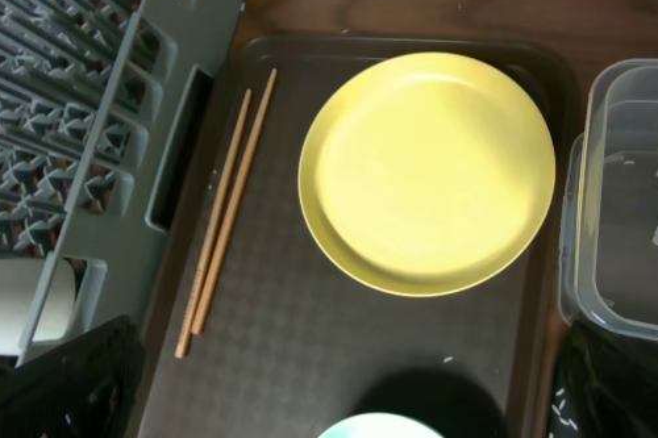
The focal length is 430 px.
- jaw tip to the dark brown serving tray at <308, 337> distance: 0.24 m
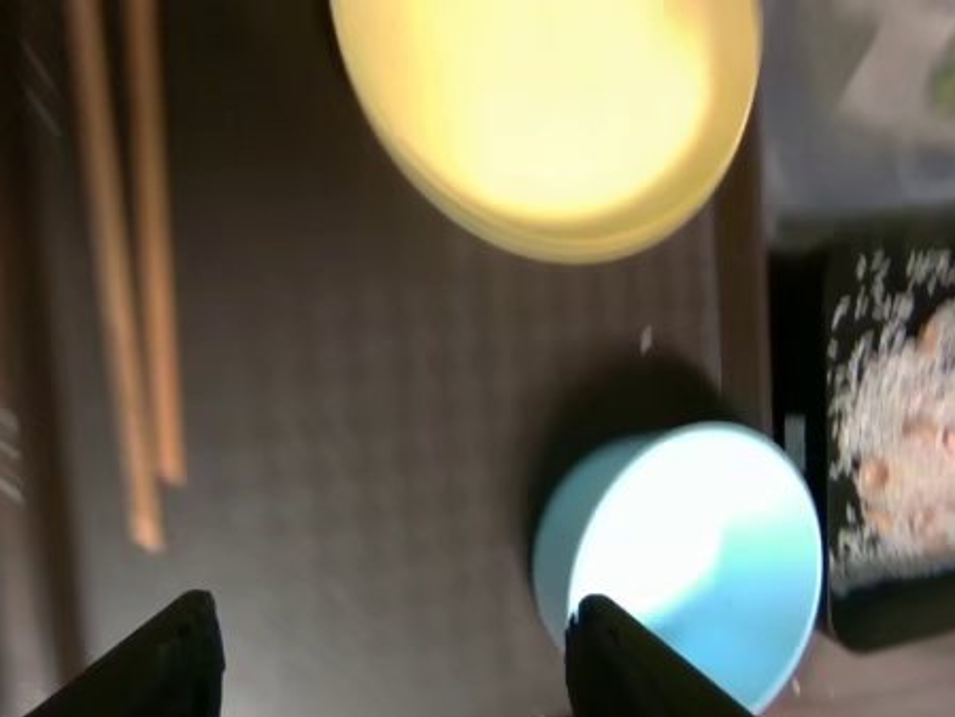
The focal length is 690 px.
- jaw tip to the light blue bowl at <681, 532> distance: 0.25 m
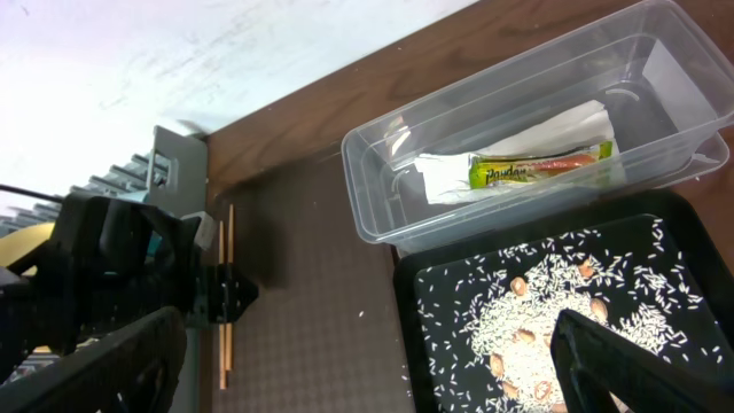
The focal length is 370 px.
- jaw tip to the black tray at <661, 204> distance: 0.37 m
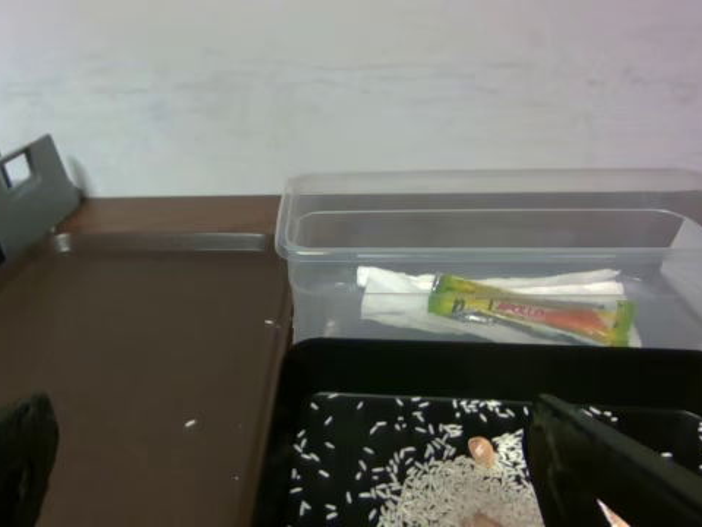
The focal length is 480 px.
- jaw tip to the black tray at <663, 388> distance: 0.30 m
